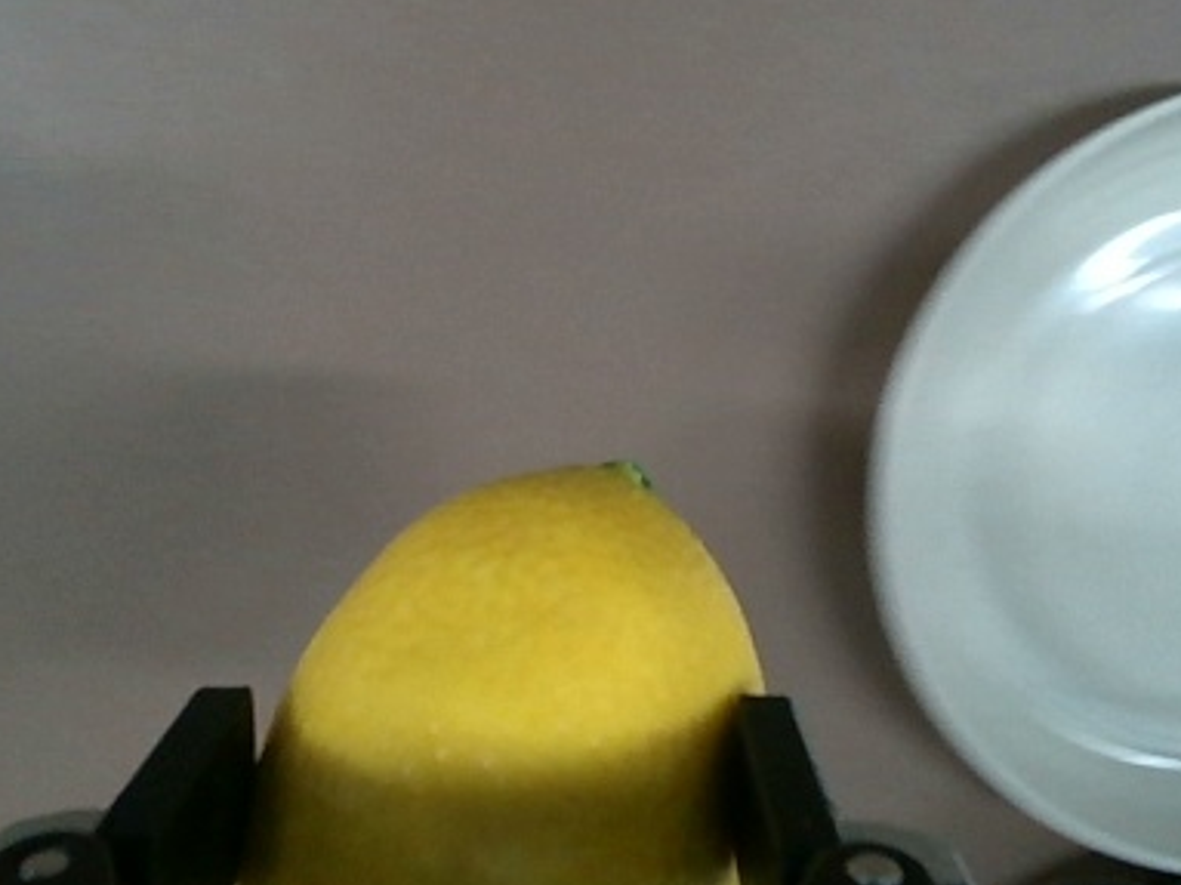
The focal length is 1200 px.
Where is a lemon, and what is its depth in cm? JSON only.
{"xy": [485, 868], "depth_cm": 12.9}
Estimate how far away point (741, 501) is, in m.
0.300
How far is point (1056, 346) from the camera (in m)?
0.292
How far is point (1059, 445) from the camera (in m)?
0.295
